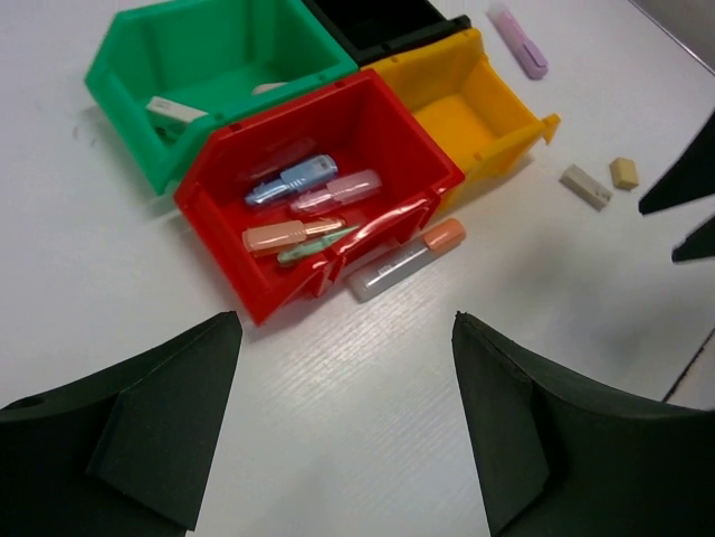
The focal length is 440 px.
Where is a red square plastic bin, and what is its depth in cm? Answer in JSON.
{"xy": [353, 120], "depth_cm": 37.5}
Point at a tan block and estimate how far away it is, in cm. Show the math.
Location: (623, 173)
Opposite edges: (621, 158), (627, 189)
Apparent size = √((627 - 621)² + (189 - 158)²) = 32 px
Actual size ≈ 3.6 cm
Depth = focal length × actual size / apparent size = 440 × 3.6 / 32 = 49.5 cm
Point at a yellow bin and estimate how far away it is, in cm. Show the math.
Location: (445, 81)
Opposite edges: (434, 44), (506, 172)
Apparent size = √((506 - 434)² + (172 - 44)²) = 147 px
Actual size ≈ 13.9 cm
Depth = focal length × actual size / apparent size = 440 × 13.9 / 147 = 41.6 cm
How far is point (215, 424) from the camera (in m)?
0.127
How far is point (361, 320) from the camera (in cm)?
34.7
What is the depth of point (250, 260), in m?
0.298
